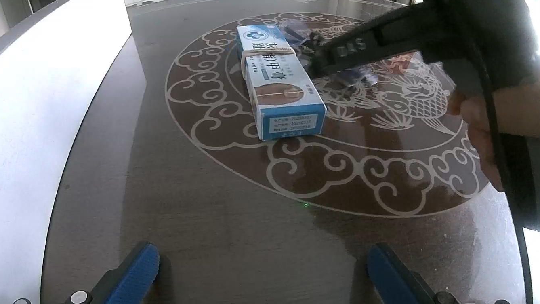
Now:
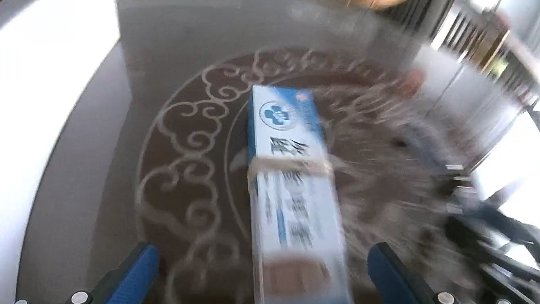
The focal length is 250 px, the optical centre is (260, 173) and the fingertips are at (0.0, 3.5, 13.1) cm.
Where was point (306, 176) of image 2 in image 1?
[278, 55]
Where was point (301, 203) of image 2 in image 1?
[276, 64]
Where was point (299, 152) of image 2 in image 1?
[272, 47]
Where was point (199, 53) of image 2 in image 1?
[198, 27]
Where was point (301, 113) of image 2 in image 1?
[272, 32]
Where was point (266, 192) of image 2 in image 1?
[252, 62]
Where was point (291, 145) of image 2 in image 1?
[267, 45]
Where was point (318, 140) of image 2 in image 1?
[284, 40]
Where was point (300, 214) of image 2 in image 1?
[276, 67]
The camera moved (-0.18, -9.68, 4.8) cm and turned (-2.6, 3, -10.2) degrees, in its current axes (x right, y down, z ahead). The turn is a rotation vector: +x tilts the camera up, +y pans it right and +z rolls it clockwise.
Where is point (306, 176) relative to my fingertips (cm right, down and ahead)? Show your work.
Match in image 1: (278, 55)
Lens distortion: too large to triangulate
Estimated depth ≈ 12.2 cm
Right of the camera = (x − centre x) × depth ÷ focal length = (306 − 260) × 12.2 ÷ 250 = 2.2 cm
Down from the camera = (y − centre y) × depth ÷ focal length = (176 − 173) × 12.2 ÷ 250 = 0.1 cm
Offset = (right, down, depth) − fingertips = (2.2, 0.1, 12.2) − (0.0, 3.5, 13.1) = (2.2, -3.4, -0.9) cm
Is that point where the fingertips would close? no
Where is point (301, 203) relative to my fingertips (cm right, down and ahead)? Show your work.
Match in image 1: (276, 64)
Lens distortion: too large to triangulate
Estimated depth ≈ 11.4 cm
Right of the camera = (x − centre x) × depth ÷ focal length = (301 − 260) × 11.4 ÷ 250 = 1.9 cm
Down from the camera = (y − centre y) × depth ÷ focal length = (203 − 173) × 11.4 ÷ 250 = 1.4 cm
Offset = (right, down, depth) − fingertips = (1.9, 1.4, 11.4) − (0.0, 3.5, 13.1) = (1.9, -2.1, -1.7) cm
Is that point where the fingertips would close? no
